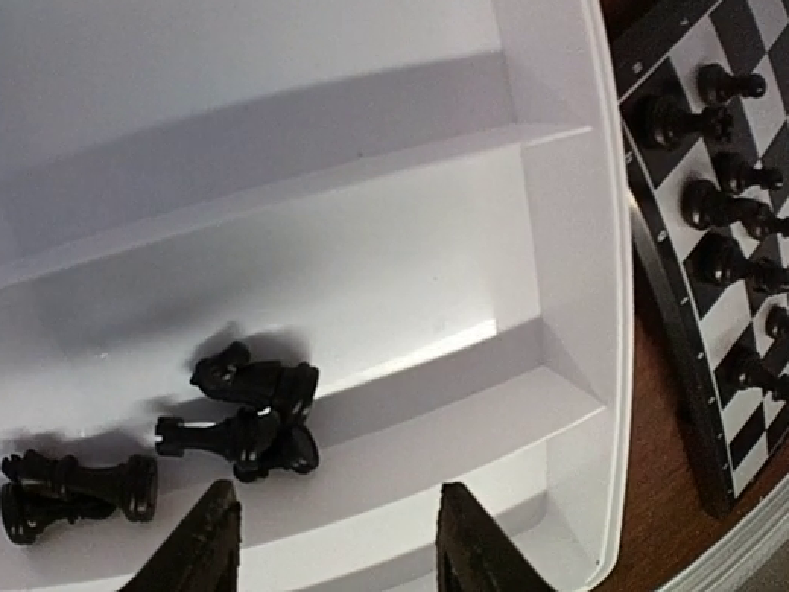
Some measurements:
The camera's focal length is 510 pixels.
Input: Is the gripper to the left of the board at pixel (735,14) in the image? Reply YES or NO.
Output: YES
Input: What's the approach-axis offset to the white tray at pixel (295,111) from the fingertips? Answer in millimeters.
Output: around 63 millimeters
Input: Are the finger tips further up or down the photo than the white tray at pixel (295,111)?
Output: down
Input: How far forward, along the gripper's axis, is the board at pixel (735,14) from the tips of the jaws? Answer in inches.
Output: around 3.9 inches
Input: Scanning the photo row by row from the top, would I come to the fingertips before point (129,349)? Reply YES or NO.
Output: NO
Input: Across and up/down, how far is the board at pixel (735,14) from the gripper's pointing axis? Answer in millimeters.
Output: 148 millimeters right and 107 millimeters up
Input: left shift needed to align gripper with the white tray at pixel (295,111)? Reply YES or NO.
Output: YES
